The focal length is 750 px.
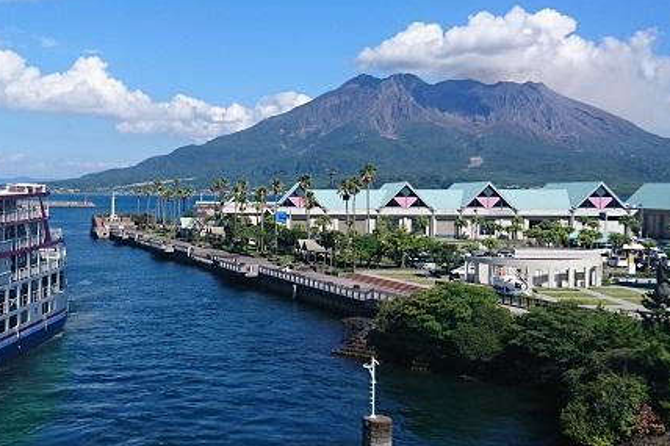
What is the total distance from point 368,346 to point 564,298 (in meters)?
21.3

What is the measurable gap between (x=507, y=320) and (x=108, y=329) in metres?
33.6

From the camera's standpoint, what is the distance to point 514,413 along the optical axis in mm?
45522

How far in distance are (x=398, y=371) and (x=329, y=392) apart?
22.5 feet

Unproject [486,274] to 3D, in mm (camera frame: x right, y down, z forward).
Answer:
(14276, 4934, 77553)

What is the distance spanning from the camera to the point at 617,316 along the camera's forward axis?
155 feet

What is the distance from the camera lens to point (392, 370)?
178 ft

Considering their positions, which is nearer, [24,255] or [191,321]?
[24,255]

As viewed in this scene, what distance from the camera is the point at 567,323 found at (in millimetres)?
48512

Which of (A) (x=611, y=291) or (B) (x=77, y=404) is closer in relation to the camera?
(B) (x=77, y=404)

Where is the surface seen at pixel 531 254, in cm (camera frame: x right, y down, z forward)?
(1911, 299, 8005)

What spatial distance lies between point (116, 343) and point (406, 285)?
31581 millimetres

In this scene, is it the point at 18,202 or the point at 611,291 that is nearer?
the point at 18,202

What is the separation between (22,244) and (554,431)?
37.0 m

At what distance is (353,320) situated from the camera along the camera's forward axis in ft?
216

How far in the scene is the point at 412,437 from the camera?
40.6 metres

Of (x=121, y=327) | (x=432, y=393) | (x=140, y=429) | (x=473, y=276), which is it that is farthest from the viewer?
(x=473, y=276)

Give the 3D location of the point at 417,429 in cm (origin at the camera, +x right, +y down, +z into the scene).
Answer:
(409, 1088, 4185)

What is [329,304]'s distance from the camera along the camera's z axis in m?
80.7

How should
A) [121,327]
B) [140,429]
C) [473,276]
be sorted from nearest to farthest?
[140,429]
[121,327]
[473,276]

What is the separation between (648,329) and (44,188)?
141 feet

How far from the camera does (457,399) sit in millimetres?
47513

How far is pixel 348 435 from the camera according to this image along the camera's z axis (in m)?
40.3
